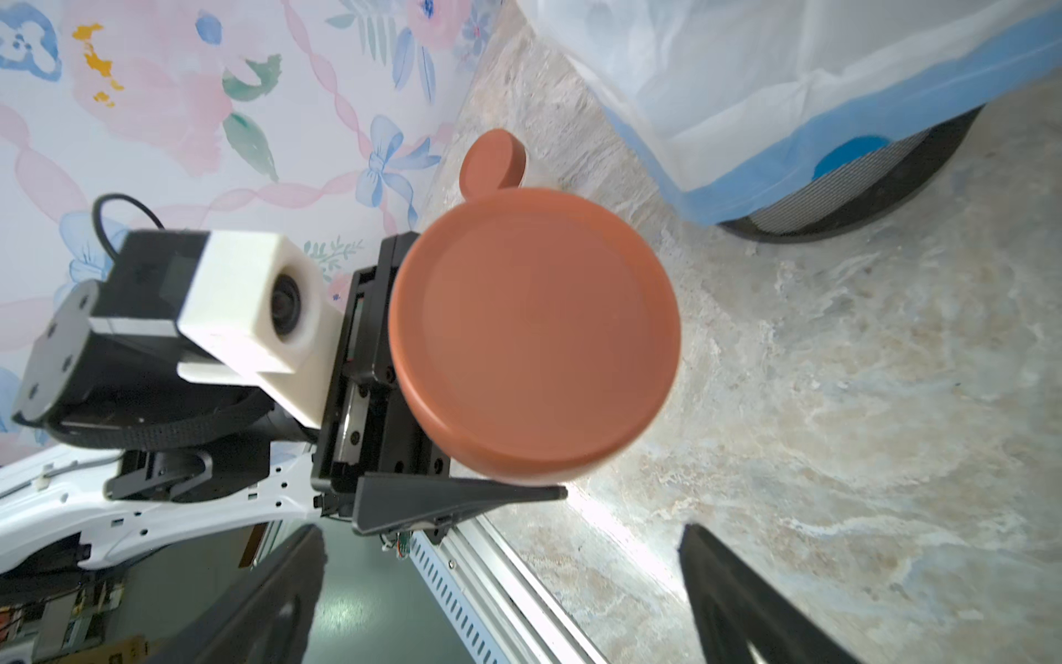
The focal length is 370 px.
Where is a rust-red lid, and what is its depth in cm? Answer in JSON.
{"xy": [536, 307], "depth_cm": 9.6}
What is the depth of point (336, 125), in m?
0.598
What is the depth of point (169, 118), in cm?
46.5
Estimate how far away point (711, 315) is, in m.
0.352
